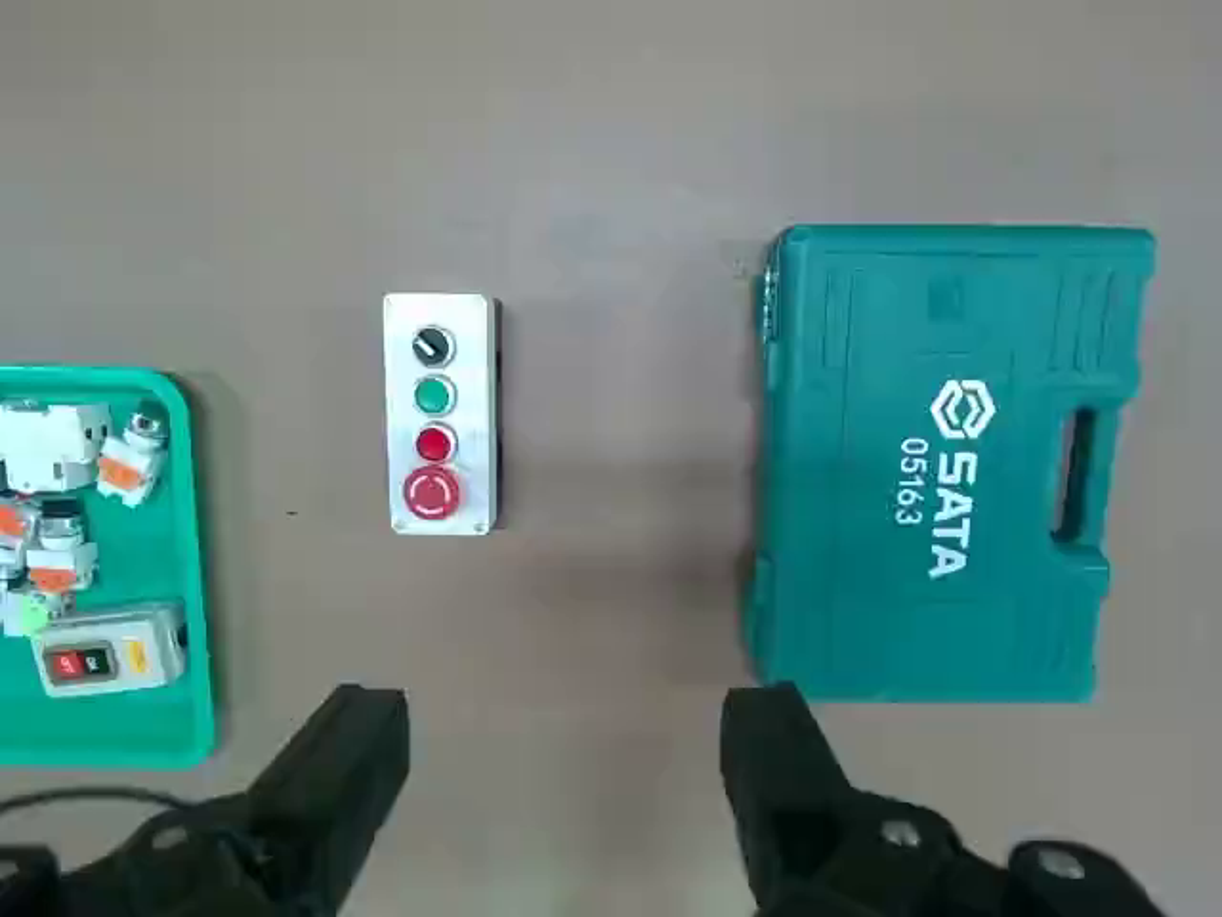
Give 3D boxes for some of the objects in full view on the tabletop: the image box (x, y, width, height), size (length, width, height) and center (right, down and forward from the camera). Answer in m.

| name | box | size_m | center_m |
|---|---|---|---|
| teal plastic tool case | [745, 225, 410, 476] | [0.331, 0.253, 0.076] | [0.233, 0.006, 0.543] |

